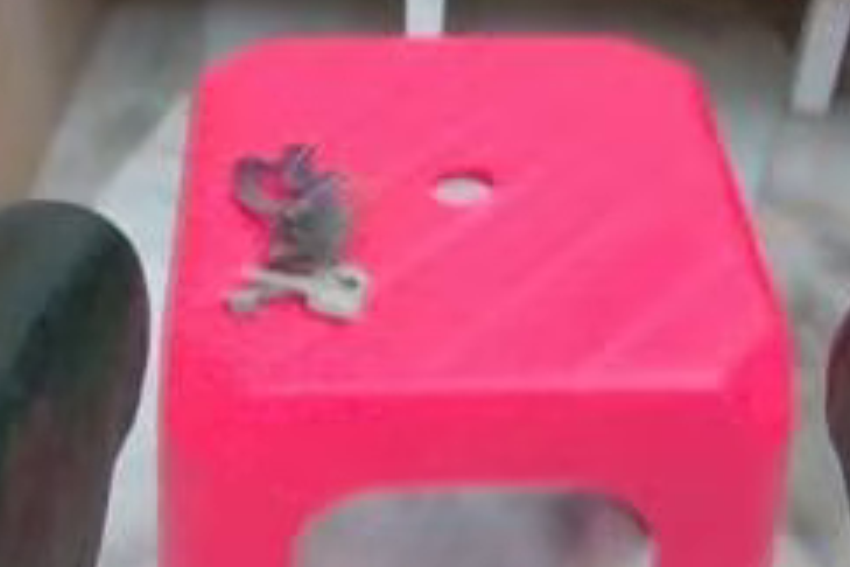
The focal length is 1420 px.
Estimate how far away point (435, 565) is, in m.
1.01
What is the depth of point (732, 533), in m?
0.61
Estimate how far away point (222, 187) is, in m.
0.65
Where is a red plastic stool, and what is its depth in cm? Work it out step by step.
Location: (571, 327)
Edge pixels: (162, 491), (777, 496)
Span in the image = sqrt((777 - 162)**2 + (496 - 491)**2) = 615 px
Physical span ~ 26.4 cm
Depth = focal length * physical span / span in the image = 1420 * 26.4 / 615 = 61.0 cm
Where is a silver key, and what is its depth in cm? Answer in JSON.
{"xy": [337, 288], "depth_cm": 58.6}
